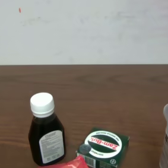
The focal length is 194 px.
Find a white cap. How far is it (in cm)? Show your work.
Location: (42, 104)
Endpoints: (42, 92), (42, 117)
Span in the image = 117 - 92 = 25 px
True span ≈ 3.3 cm
Distance from the camera = focal length * true span / span in the image = 194 * 3.3 / 25 = 25.6 cm
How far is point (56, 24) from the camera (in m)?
0.554
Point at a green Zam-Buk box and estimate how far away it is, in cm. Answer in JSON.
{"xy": [103, 149], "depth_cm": 28.2}
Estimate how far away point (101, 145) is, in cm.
28.8
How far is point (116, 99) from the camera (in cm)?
44.1
